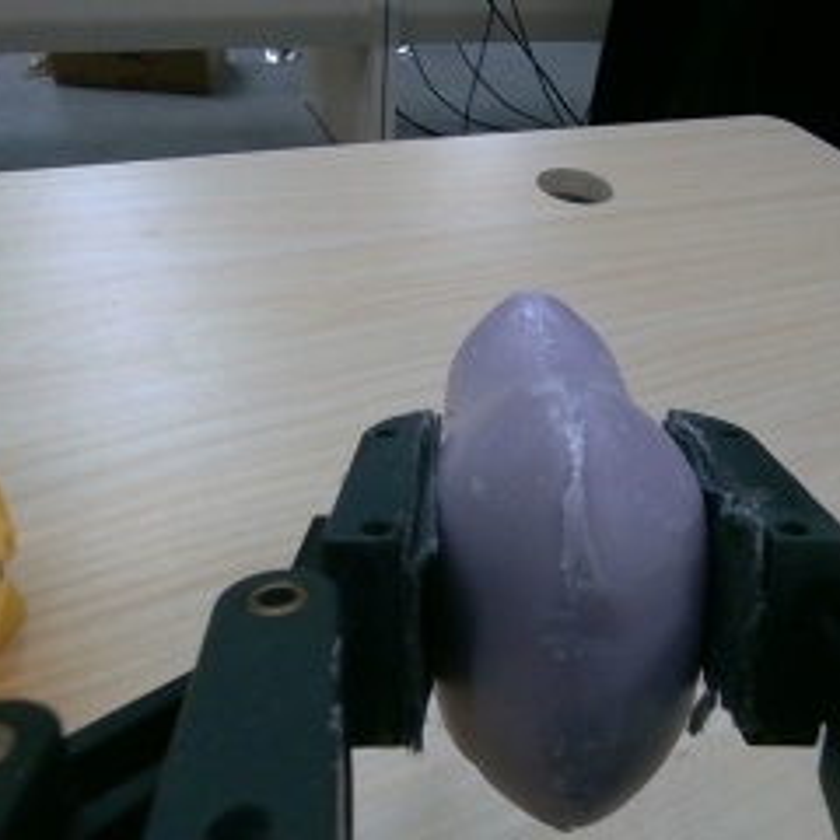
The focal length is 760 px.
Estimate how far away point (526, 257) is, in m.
0.42
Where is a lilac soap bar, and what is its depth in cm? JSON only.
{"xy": [565, 596], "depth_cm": 7.1}
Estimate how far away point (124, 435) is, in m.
0.28
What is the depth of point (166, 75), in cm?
258.5
